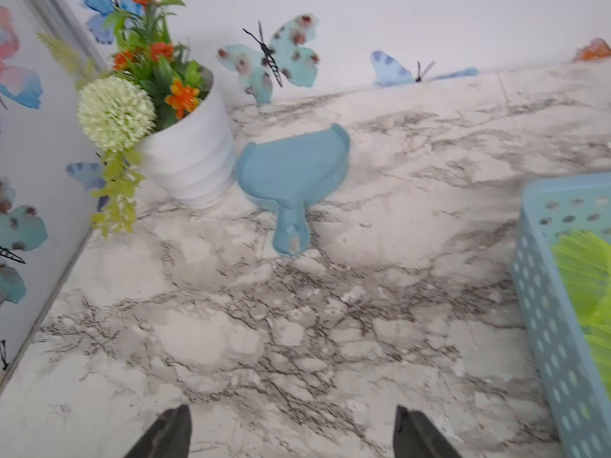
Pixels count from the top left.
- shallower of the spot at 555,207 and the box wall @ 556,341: the box wall @ 556,341
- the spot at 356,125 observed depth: 17.9 inches
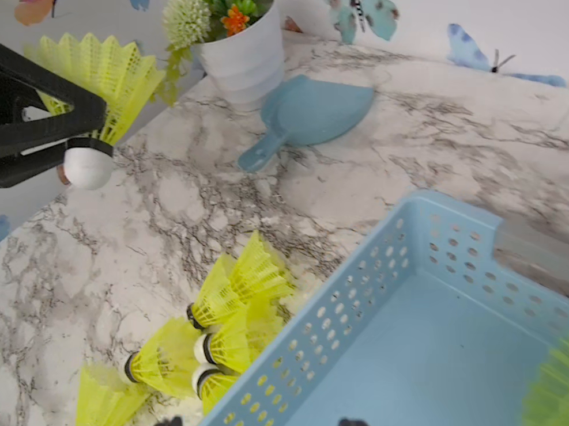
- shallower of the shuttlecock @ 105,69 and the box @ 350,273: the shuttlecock
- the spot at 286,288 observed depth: 13.6 inches
